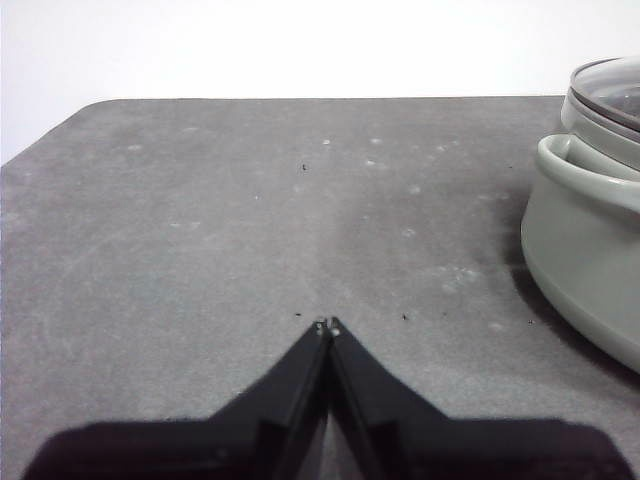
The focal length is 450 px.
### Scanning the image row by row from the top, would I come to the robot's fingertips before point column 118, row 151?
No

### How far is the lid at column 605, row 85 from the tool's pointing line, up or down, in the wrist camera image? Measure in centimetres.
Up by 6.2 centimetres

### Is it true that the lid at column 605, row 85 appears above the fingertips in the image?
Yes

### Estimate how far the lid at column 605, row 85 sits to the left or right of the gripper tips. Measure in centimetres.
Right by 19.5 centimetres

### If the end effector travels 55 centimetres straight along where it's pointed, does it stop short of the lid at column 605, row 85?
No

